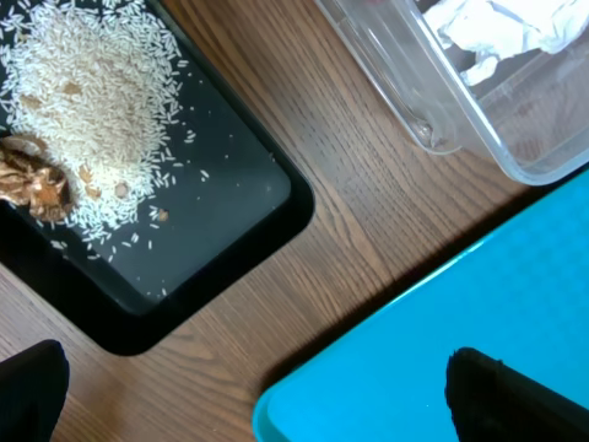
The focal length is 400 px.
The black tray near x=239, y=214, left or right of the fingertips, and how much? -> left 0.015 meters
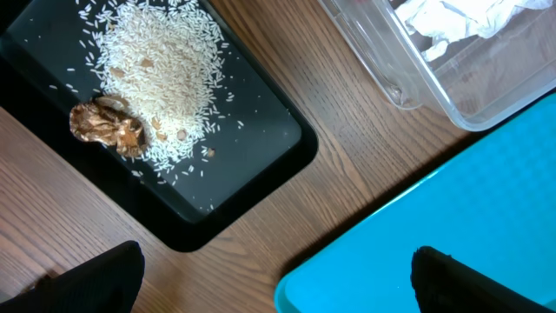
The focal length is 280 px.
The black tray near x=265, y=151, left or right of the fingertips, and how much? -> left 0.015 meters
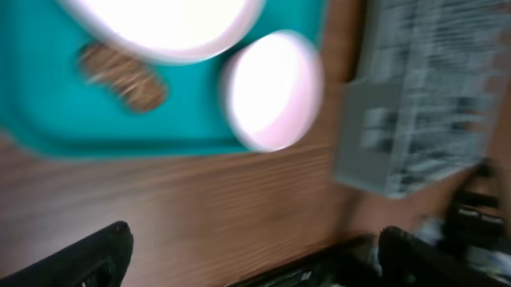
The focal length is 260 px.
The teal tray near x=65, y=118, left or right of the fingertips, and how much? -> left 0.147 meters
